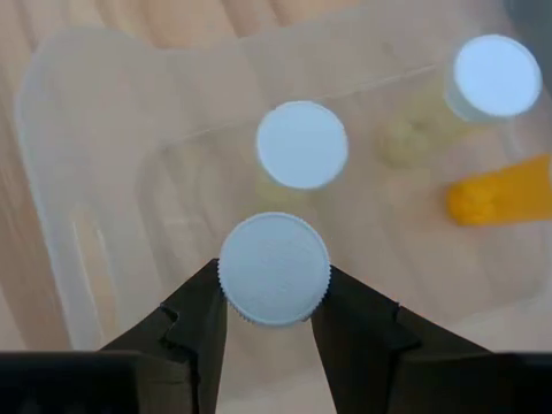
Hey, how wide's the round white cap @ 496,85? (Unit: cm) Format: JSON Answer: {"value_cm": 3}
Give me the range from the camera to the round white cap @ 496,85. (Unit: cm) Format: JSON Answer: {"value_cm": 11}
